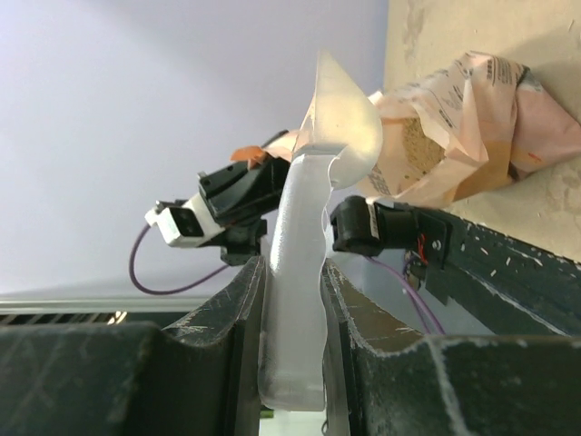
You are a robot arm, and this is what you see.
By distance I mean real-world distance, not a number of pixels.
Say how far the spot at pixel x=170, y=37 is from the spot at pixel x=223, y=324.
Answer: approximately 81.9 cm
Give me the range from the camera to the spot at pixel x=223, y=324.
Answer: approximately 8.2 cm
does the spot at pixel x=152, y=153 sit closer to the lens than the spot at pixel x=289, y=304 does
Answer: no
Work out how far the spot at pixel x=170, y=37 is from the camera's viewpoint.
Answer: approximately 74.3 cm
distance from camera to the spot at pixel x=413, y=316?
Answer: approximately 60.5 cm
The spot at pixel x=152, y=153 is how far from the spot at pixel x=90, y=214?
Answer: approximately 20.3 cm
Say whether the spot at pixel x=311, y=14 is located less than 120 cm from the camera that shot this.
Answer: yes
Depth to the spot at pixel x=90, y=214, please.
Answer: approximately 80.8 cm
